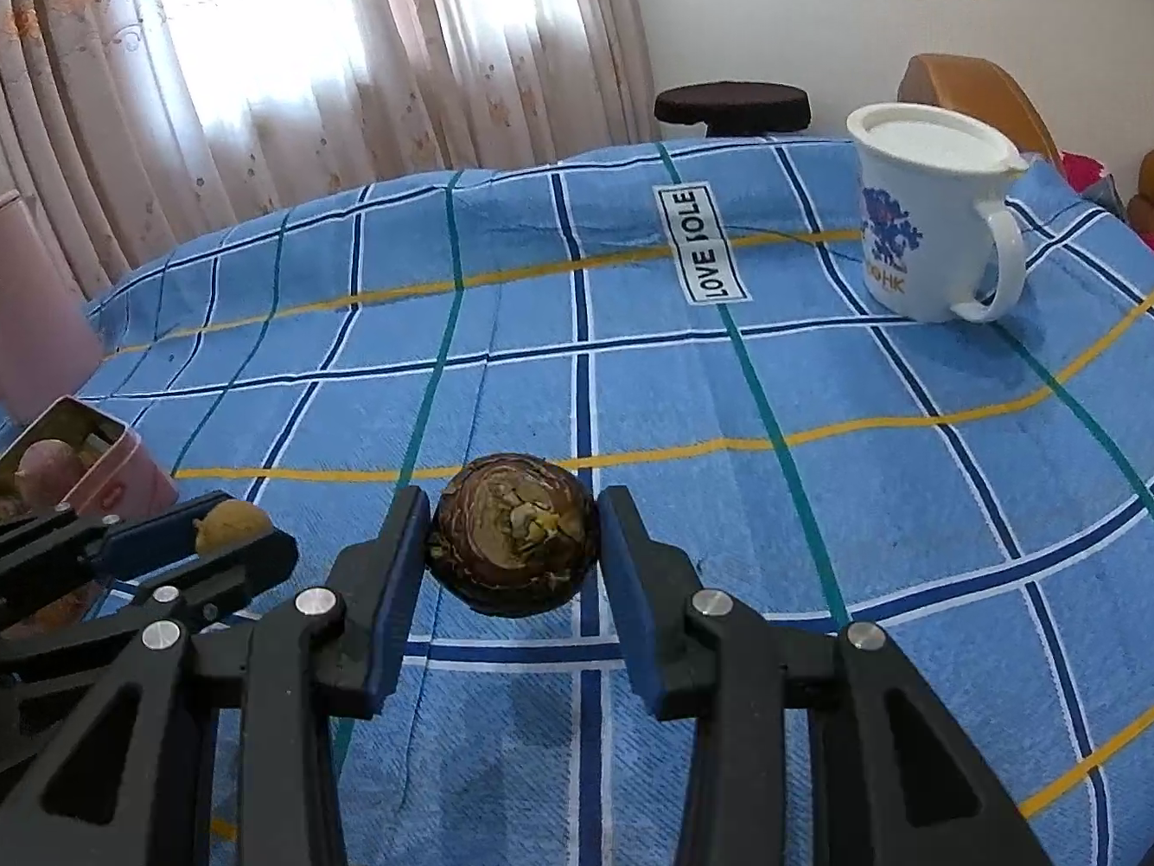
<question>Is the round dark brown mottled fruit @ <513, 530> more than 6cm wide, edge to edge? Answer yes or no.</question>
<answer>No</answer>
